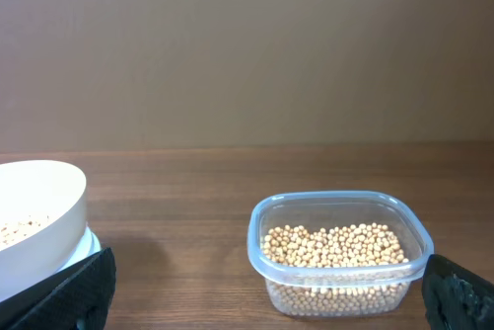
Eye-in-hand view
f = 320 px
Q1. Is the white bowl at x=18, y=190 rightward of where the gripper currently is?
A: No B: Yes
A1. A: No

Q2. Along the tool's pointing axis, how far past the tip is the white bowl?
A: 0.229 m B: 0.408 m C: 0.728 m
A2. A: 0.229 m

